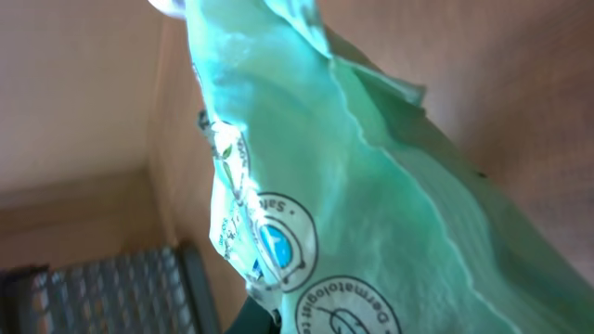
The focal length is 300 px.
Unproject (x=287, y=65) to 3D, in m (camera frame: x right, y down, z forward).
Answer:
(-0.002, -0.024, 0.072)

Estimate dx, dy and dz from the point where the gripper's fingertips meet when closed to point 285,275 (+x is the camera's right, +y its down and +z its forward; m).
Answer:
(-0.002, -0.013, -0.034)

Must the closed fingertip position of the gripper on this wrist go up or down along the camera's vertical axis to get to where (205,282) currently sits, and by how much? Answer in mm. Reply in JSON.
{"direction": "down", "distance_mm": 180}

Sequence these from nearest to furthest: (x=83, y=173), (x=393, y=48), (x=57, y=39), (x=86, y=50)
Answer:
(x=393, y=48)
(x=57, y=39)
(x=86, y=50)
(x=83, y=173)

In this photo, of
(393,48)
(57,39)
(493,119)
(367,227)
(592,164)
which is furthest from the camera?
(57,39)

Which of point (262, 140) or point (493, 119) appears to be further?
point (493, 119)

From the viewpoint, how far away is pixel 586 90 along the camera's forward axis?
0.304 feet

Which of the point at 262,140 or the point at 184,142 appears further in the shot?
the point at 184,142

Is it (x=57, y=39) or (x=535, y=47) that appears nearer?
(x=535, y=47)

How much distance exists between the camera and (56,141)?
2.125 feet

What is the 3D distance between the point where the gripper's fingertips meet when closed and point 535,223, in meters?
0.092

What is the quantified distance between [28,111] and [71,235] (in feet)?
1.524

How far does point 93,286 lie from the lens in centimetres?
46.1

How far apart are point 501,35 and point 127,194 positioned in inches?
40.60

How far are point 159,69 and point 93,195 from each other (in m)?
0.577

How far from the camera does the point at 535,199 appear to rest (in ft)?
0.357

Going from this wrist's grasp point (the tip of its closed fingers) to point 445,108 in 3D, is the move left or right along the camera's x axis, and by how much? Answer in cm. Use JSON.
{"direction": "right", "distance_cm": 6.6}

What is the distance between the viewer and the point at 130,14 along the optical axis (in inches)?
16.50

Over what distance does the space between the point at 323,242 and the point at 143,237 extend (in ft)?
3.269

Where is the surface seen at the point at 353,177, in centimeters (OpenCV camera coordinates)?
(1.2, 0.2, 6.3)

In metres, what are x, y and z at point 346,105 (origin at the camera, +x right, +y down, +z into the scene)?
(0.012, -0.014, 0.067)

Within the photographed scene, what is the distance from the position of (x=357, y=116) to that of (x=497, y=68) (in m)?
0.080

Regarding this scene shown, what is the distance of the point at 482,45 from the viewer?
0.113 m

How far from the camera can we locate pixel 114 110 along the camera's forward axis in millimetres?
623

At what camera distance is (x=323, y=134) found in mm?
68

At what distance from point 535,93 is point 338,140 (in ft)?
0.277

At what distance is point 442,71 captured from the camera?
0.418 ft
